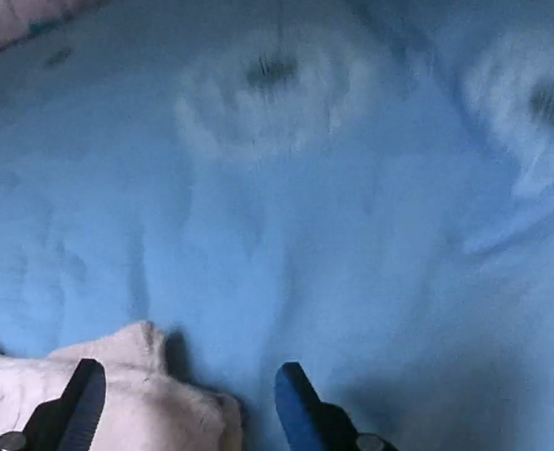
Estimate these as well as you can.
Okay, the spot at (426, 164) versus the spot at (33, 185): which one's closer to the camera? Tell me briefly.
I'd say the spot at (426, 164).
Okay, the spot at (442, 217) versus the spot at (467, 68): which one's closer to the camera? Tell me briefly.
I'd say the spot at (442, 217).
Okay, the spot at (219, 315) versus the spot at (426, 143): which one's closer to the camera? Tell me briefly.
I'd say the spot at (219, 315).
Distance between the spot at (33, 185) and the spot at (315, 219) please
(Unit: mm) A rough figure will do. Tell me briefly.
~250 mm
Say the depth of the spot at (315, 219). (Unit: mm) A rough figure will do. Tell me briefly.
I'd say 227 mm.
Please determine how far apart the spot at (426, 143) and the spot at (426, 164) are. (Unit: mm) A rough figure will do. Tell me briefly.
Around 18 mm.
